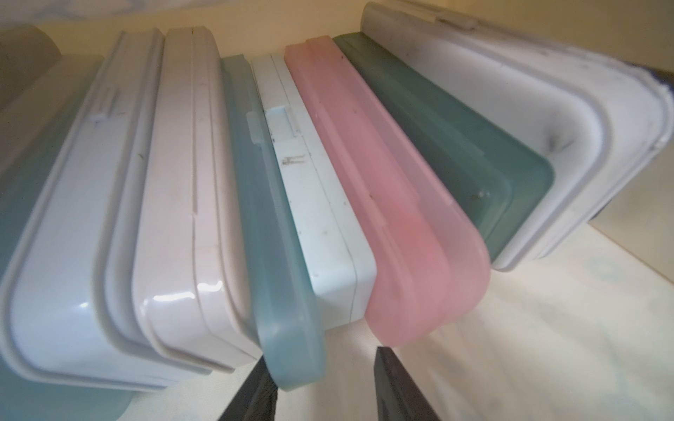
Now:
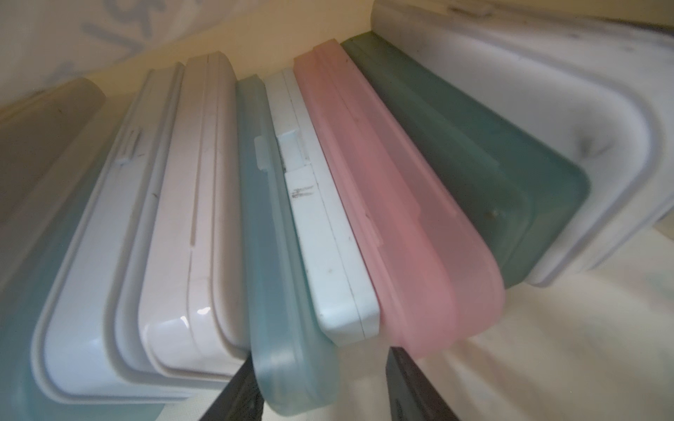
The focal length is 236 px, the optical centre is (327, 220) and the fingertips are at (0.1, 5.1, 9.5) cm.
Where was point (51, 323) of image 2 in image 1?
[18, 285]
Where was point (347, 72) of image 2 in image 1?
[342, 66]
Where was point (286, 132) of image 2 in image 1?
[275, 107]
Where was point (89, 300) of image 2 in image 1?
[72, 259]
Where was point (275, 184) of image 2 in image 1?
[270, 153]
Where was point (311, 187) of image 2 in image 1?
[303, 156]
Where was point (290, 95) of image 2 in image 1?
[279, 76]
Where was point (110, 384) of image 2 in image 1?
[96, 355]
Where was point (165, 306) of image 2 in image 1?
[168, 272]
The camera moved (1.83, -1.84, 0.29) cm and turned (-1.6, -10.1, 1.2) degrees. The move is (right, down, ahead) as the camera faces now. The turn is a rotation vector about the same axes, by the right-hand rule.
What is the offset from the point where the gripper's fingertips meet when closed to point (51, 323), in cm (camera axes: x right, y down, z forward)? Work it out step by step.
Match in image 1: (18, 285)
Lens distortion: small
Corrected for the turn = (18, 285) rotated by (1.6, 10.1, -1.2) degrees = (113, 272)
Parallax in x = 113 - 51 = 62 px
Pixels from centre = 113 - 327 = -214 px
Depth = (focal length · move right - pixels from centre · move ahead) / parallax = (236 · 1.83 - (-214) · 0.29) / 62 = (431.88 - (-62.06)) / 62 = 493.94 / 62 = 8.0 cm
Right of the camera ≈ -9.4 cm
Down from the camera ≈ 3.2 cm
Offset = (right, down, depth) - fingertips = (-9.4, 3.2, 8.0) - (0.1, 5.1, 9.5) = (-9.5, -1.9, -1.5) cm
Is that point where the fingertips would close? no
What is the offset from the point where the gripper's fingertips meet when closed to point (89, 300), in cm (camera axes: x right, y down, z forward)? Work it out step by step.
Match in image 1: (72, 259)
Lens distortion: small
Corrected for the turn = (72, 259) rotated by (1.6, 10.1, -1.2) degrees = (150, 251)
Parallax in x = 150 - 89 = 61 px
Pixels from centre = 150 - 327 = -177 px
Depth = (focal length · move right - pixels from centre · move ahead) / parallax = (236 · 1.83 - (-177) · 0.29) / 61 = (431.88 - (-51.33)) / 61 = 483.21 / 61 = 7.9 cm
Right of the camera ≈ -8.0 cm
Down from the camera ≈ 2.5 cm
Offset = (right, down, depth) - fingertips = (-8.0, 2.5, 7.9) - (0.1, 5.1, 9.5) = (-8.1, -2.6, -1.6) cm
Is that point where the fingertips would close? no
